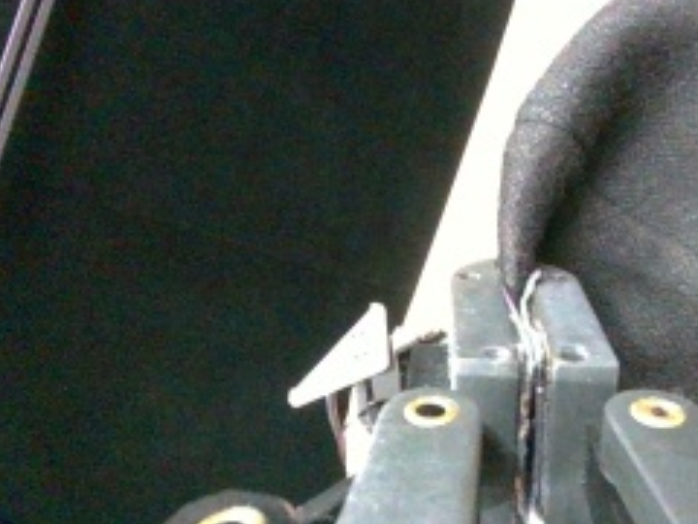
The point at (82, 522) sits 1.3 m from the camera.
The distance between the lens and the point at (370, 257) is 1.4 m.
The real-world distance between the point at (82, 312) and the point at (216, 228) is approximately 0.3 m.
